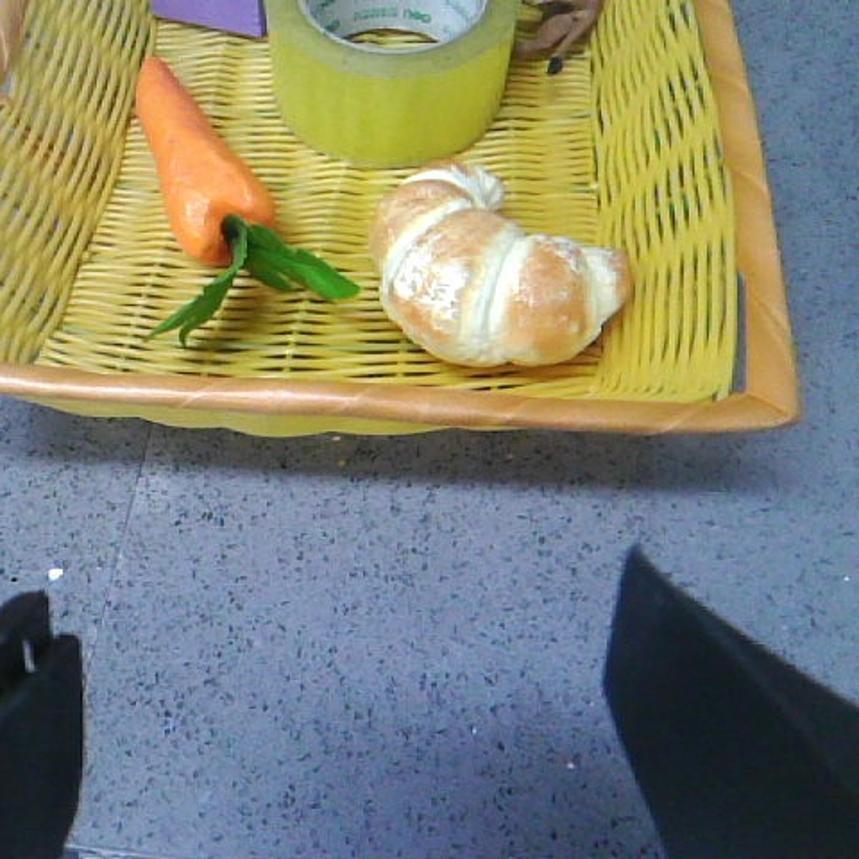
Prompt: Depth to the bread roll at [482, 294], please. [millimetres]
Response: 294 mm

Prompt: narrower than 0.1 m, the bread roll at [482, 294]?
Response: yes

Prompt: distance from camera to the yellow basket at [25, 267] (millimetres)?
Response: 341 mm

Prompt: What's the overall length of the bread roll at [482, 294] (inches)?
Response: 3.6 in

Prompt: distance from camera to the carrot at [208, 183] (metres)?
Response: 0.336 m

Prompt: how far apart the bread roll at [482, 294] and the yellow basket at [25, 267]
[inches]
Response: 6.9 in

